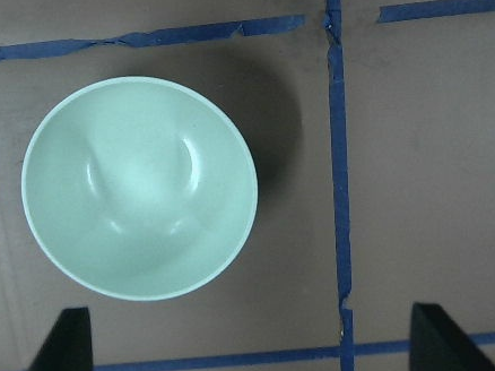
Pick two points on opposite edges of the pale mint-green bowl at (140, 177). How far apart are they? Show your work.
True size ≈ 13.6 cm
Edge pixels: (22, 188), (257, 188)
Size in the image = 257 - 22 = 235 px
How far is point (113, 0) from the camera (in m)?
0.327
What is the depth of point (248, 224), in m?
0.302
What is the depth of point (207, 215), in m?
0.345
